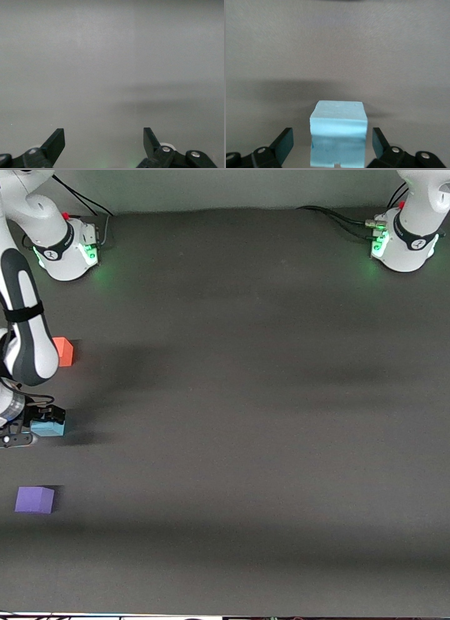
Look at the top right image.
Work out how far the blue block at column 338, row 138 is from the camera's viewpoint. Measure in millimetres. Digits only.
137
the depth at the point at column 380, row 37 (millimetres)? Digits only.
182
how far away is the point at column 391, row 134 from the blue block at column 338, row 138
Measure in millimetres. Digits only.
110
